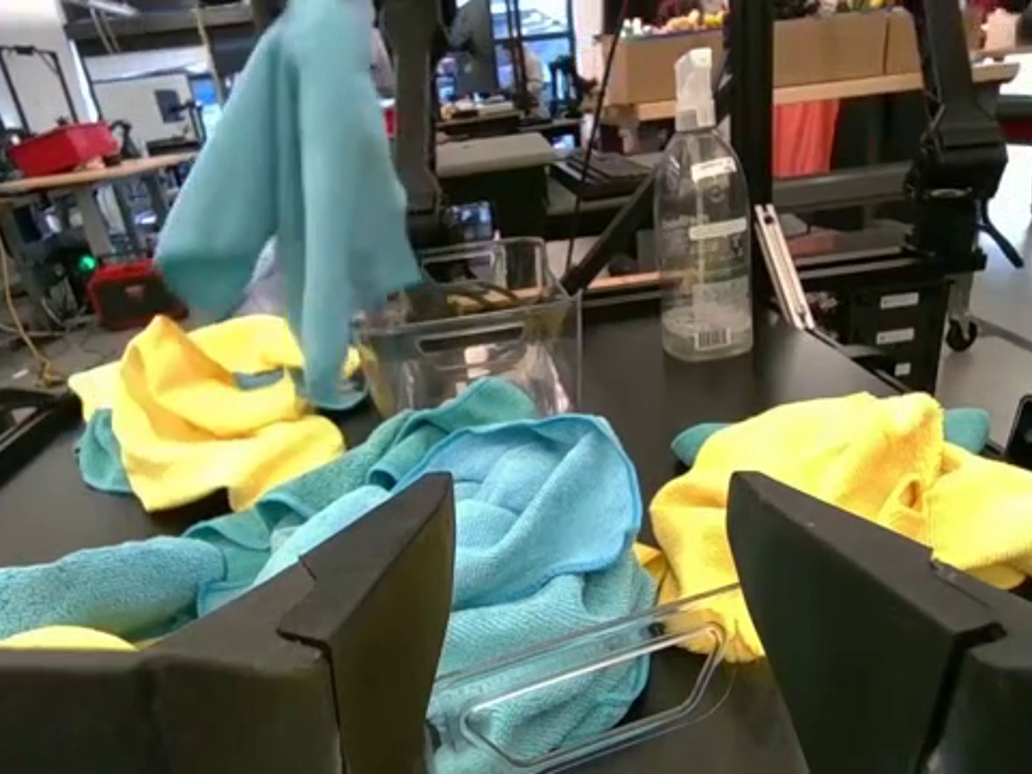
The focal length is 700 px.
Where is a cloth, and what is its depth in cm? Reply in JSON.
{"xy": [332, 226], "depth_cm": 47.8}
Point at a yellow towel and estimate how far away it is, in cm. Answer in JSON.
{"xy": [1009, 523], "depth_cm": 31.5}
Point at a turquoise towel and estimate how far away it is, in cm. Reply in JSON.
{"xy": [117, 590], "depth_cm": 31.8}
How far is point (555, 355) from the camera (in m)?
0.52
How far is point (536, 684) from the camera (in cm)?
26.6
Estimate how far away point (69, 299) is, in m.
4.12
